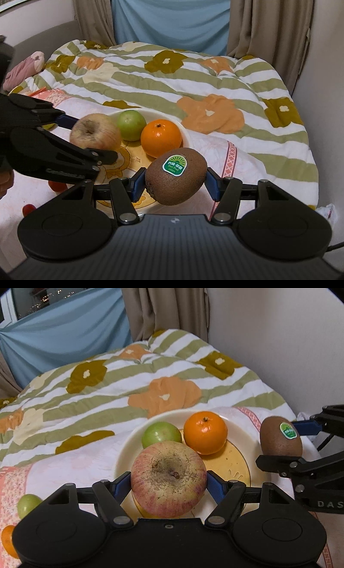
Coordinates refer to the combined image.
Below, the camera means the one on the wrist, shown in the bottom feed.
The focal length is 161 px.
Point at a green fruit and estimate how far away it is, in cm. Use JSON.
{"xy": [161, 434], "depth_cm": 20.4}
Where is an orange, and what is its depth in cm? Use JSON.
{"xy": [205, 432], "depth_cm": 20.2}
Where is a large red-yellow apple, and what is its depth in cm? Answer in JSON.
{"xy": [168, 479], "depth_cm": 12.3}
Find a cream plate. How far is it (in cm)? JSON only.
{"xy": [127, 454], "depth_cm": 21.6}
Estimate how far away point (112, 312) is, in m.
0.944
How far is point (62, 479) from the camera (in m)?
0.222
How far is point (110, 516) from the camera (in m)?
0.063
